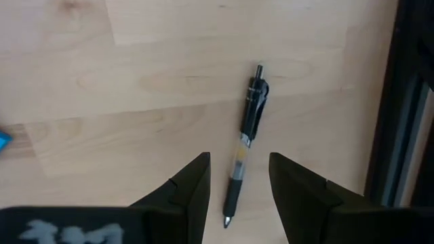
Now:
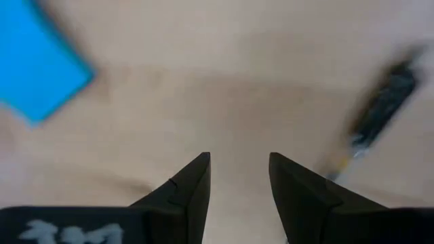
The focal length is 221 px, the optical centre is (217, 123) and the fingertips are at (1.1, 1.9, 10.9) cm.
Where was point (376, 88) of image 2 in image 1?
[244, 96]
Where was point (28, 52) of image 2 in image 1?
out of view
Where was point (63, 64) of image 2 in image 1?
out of view
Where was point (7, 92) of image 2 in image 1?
out of view
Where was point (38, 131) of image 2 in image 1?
out of view
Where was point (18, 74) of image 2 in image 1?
out of view
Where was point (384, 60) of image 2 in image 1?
[244, 76]
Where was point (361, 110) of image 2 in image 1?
[242, 112]
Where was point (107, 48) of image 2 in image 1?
[17, 112]
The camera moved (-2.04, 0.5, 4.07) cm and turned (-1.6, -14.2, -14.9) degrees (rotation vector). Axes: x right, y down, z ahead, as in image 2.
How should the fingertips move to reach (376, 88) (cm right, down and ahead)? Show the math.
Match in image 1: (244, 96)
Lens distortion: small
Without the rotation = (244, 96) rotated by (1.6, 14.2, 14.9) degrees = (310, 104)
Parallax in x = 310 - 376 = -66 px
Pixels from centre = 310 - 217 = 93 px
Depth = (focal length * move right - pixels from centre * move ahead) / parallax = (221 * (-2.04) - 93 * 4.07) / (-66) = (-450.84 - 378.51) / (-66) = -829.35 / (-66) = 12.6 cm
Right of the camera = (x - centre x) * depth / focal length = (376 - 217) * 12.6 / 221 = 9.1 cm
Down from the camera = (y - centre y) * depth / focal length = (88 - 123) * 12.6 / 221 = -2.0 cm
Offset = (right, down, depth) - fingertips = (9.1, -2.0, 12.6) - (1.1, 1.9, 10.9) = (8.0, -3.9, 1.7) cm
Between the fingers? no
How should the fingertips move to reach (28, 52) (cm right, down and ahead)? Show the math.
Match in image 1: out of view, so can't triangulate
Depth: about 15.6 cm
Right of the camera: about -13.5 cm
Down from the camera: about -5.1 cm
Offset = (right, down, depth) - fingertips = (-13.5, -5.1, 15.6) - (1.1, 1.9, 10.9) = (-14.6, -7.0, 4.7) cm
Between the fingers? no
